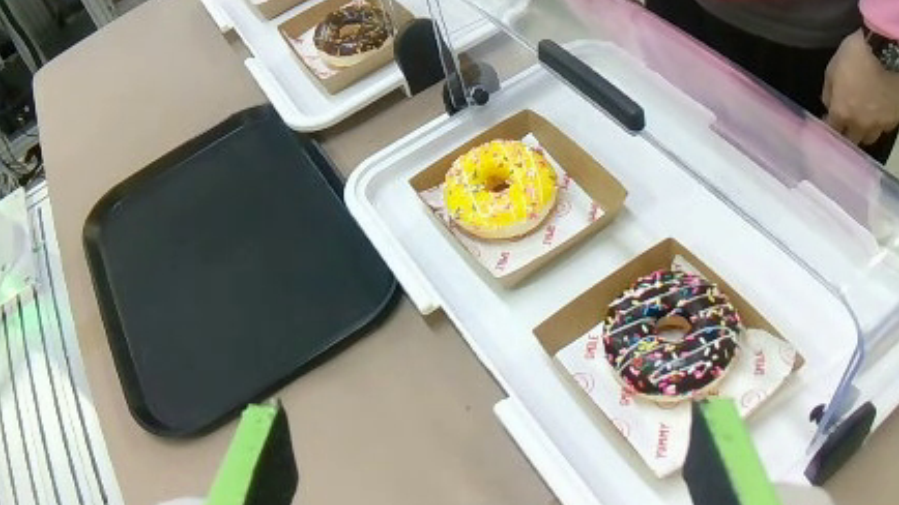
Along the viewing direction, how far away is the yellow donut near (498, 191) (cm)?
61.6
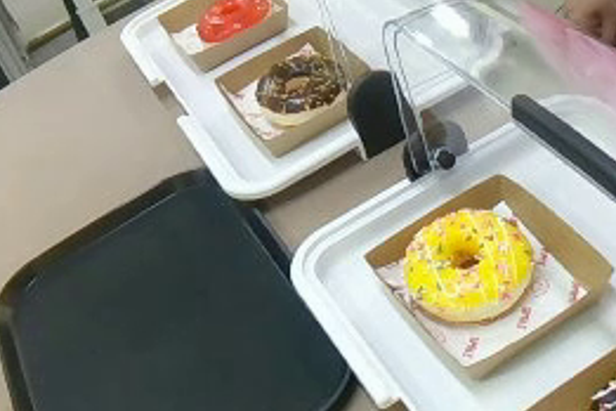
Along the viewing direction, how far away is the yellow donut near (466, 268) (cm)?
62.0
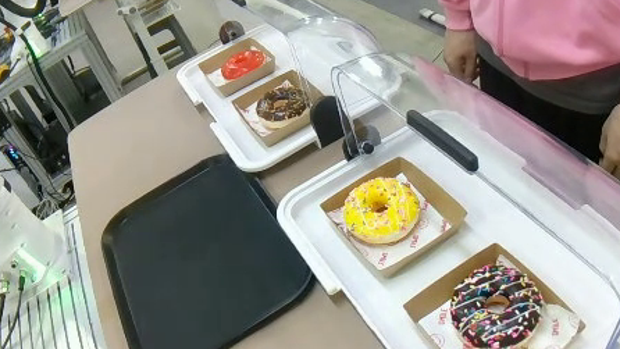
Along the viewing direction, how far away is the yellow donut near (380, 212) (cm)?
61.6
